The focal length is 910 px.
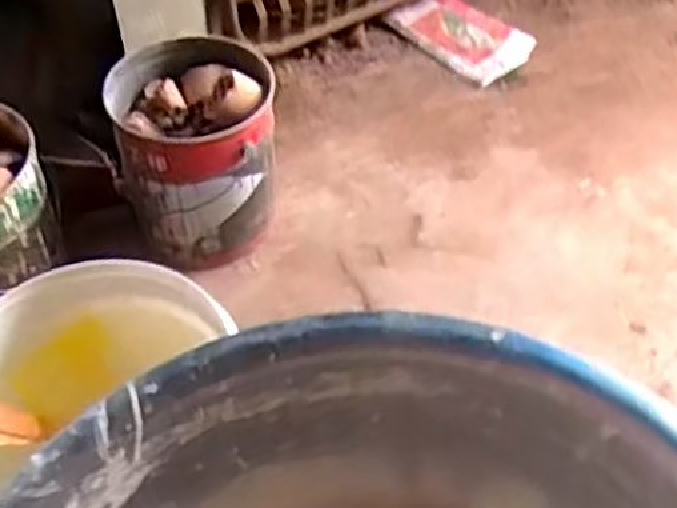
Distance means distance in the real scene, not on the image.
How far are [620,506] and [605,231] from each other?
1183 mm

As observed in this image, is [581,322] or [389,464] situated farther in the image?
[581,322]

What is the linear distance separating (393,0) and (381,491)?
1.606 metres

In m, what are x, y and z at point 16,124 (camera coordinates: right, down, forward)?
(-0.613, -0.246, 1.739)

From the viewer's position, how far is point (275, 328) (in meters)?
0.650

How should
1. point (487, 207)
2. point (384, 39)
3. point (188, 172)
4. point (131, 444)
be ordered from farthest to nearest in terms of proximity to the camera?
point (384, 39) → point (487, 207) → point (188, 172) → point (131, 444)

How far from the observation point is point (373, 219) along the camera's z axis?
178.4 cm

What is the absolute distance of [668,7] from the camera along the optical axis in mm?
2182

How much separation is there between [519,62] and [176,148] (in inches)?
37.51

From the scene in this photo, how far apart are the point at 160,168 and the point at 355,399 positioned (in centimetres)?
103.2

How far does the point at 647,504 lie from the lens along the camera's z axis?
0.648 meters

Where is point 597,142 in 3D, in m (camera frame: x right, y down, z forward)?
(0.552, -0.238, 1.936)

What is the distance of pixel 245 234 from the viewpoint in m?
1.763

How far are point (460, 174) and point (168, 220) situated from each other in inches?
25.23

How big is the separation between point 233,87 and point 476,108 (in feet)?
2.104

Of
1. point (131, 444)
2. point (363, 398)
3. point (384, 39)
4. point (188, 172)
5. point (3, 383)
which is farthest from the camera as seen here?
point (384, 39)

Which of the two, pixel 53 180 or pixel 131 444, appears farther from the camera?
pixel 53 180

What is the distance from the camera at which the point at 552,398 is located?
633 millimetres

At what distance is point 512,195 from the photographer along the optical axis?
6.219 feet

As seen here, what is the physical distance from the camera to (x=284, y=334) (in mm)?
650

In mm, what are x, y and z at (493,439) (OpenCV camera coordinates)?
(119, 142, 703)

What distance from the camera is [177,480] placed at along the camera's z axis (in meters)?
0.692

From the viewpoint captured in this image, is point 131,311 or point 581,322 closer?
point 131,311
